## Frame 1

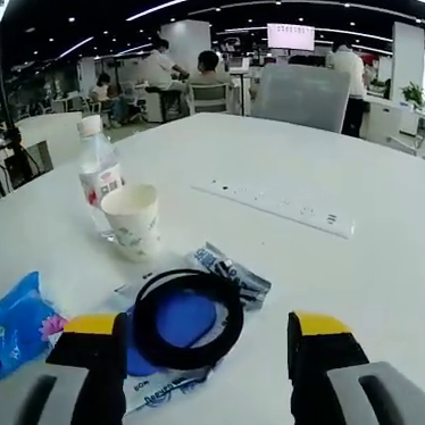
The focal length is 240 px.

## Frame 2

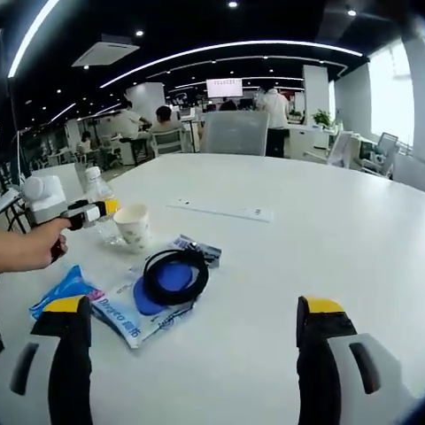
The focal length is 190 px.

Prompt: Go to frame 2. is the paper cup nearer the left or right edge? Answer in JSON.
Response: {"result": "left"}

